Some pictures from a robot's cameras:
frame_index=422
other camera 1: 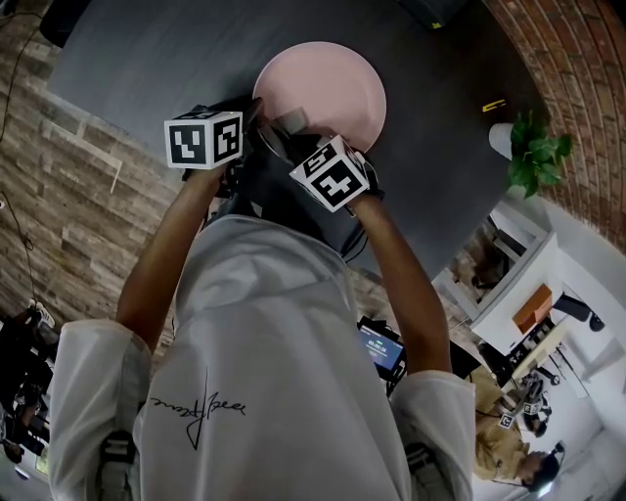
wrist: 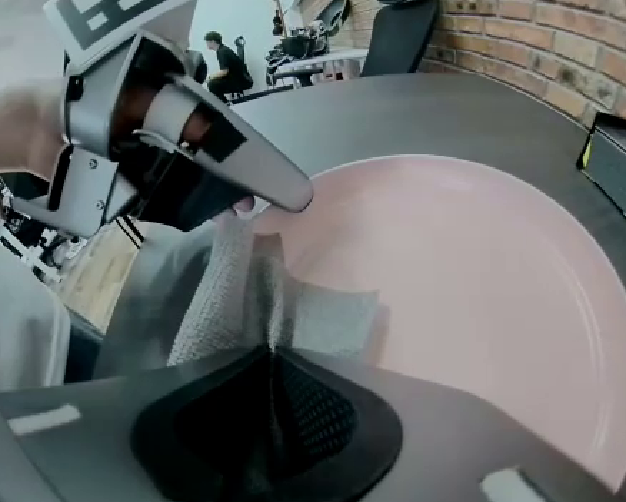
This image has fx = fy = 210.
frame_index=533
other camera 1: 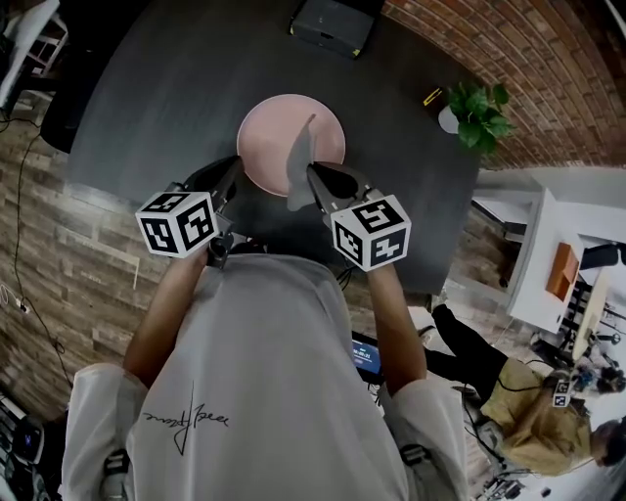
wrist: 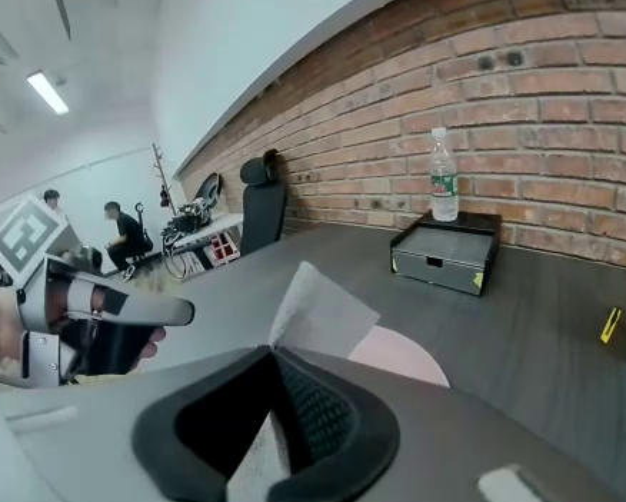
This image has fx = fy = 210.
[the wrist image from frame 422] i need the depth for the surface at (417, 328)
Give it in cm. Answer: roughly 11.7 cm
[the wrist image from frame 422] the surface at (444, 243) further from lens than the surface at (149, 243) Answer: no
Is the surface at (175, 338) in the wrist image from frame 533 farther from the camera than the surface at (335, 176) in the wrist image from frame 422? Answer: yes
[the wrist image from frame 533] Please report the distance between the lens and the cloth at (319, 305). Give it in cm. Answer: roughly 13.4 cm
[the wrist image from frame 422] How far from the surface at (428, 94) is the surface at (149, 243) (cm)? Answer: roughly 54.5 cm
